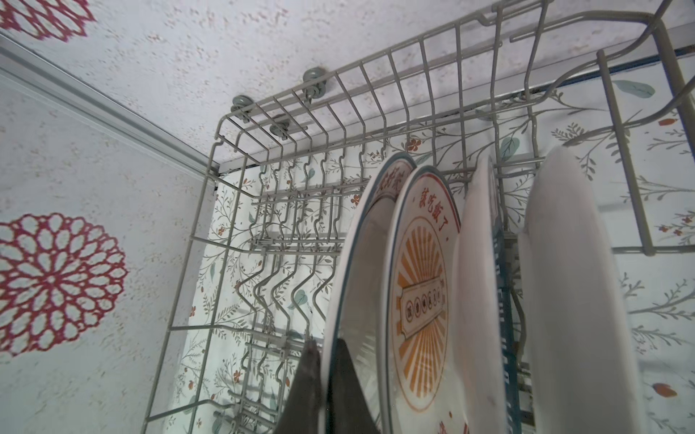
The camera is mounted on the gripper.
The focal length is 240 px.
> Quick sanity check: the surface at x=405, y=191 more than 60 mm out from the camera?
yes
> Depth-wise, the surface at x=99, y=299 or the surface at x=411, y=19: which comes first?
The surface at x=411, y=19 is the nearer one.
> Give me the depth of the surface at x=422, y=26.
Estimated at 249 mm.
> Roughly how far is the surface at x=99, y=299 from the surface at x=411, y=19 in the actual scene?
About 546 mm, straight-line.
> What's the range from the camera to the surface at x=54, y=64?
Somewhere near 326 mm.
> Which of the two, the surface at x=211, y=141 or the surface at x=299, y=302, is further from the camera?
It's the surface at x=211, y=141.
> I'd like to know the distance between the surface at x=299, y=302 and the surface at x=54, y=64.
Just about 444 mm.
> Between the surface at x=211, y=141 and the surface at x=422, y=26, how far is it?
About 388 mm.
